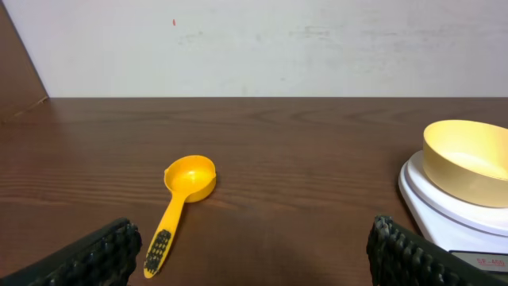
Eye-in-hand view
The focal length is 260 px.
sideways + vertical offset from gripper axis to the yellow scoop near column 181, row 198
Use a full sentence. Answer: The sideways and vertical offset from the gripper's axis to the yellow scoop near column 181, row 198 is 3.5 inches to the left and 4.7 inches down.
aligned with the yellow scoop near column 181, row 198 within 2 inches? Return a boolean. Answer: false
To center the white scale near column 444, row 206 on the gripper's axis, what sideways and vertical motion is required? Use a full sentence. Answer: To line the gripper up with the white scale near column 444, row 206 in its own frame, it should move 7.8 inches to the right and 4.1 inches down.
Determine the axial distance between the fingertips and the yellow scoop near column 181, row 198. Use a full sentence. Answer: Ignoring sideways offset, the yellow scoop near column 181, row 198 is ahead of the fingertips along the tool axis by 6.9 inches.
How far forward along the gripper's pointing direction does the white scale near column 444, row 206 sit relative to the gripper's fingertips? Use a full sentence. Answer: Only counting the approach direction, the white scale near column 444, row 206 is forward of the fingertip plane by 5.6 inches.
